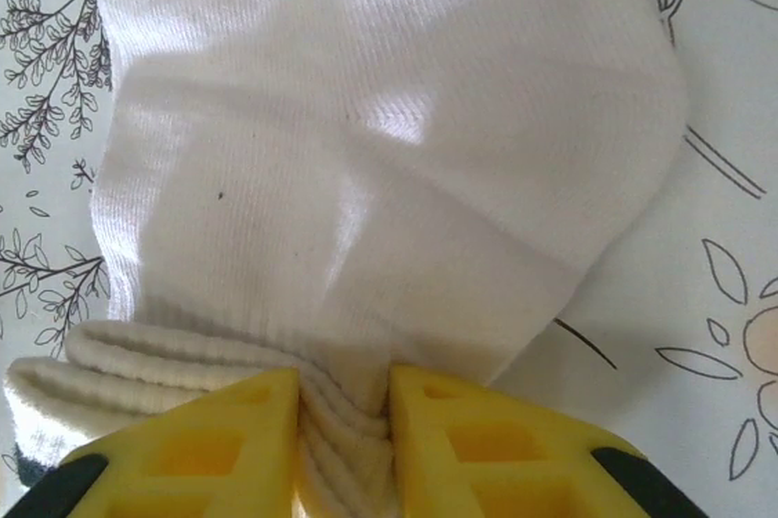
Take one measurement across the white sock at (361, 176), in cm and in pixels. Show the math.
True size ≈ 9.4 cm
Endpoints: (108, 141), (637, 215)
Size in pixels = √((637 − 108)² + (215 − 141)²) = 534 px
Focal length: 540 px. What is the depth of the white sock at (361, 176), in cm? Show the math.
Depth = focal length × true size / size in pixels = 540 × 9.4 / 534 = 9.5 cm
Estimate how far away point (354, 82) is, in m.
0.087
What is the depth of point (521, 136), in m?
0.080
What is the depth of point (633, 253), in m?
0.082
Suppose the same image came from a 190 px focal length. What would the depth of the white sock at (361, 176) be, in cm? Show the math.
Depth = focal length × true size / size in pixels = 190 × 9.4 / 534 = 3.3 cm
